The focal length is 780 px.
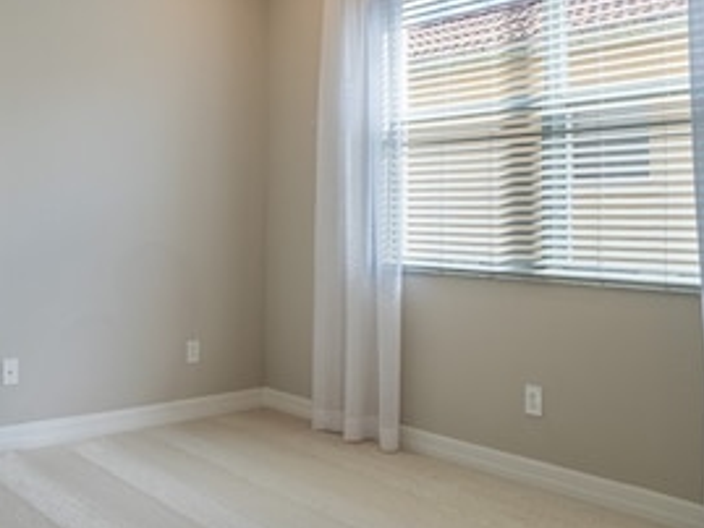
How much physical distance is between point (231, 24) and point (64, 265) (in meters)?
1.79

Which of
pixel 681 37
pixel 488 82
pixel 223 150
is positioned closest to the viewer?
pixel 681 37

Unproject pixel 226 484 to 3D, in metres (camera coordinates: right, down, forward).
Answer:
(-0.57, 0.94, 3.47)

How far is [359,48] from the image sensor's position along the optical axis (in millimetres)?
4100

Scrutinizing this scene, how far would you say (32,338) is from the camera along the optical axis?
3795mm

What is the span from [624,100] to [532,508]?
1.69 meters

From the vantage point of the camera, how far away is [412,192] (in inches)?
161

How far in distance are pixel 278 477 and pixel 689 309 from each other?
1.80 meters

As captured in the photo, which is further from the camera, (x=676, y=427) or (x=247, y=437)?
(x=247, y=437)

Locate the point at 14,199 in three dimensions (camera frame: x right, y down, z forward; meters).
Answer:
(-1.69, -0.31, 3.68)

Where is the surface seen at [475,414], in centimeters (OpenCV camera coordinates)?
(53, 68, 393)

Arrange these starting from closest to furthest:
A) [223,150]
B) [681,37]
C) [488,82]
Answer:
[681,37] → [488,82] → [223,150]

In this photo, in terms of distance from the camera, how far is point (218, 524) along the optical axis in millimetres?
3037

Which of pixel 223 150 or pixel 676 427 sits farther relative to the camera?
pixel 223 150

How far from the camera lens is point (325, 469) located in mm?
3785

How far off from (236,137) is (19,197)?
4.71 ft

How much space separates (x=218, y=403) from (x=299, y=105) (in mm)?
1827

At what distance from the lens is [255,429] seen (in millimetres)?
4361

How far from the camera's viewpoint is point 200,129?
14.7 feet

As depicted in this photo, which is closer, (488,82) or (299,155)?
(488,82)

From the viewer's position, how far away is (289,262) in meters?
4.75

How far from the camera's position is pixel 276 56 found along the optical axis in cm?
473

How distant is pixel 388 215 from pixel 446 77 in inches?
29.3
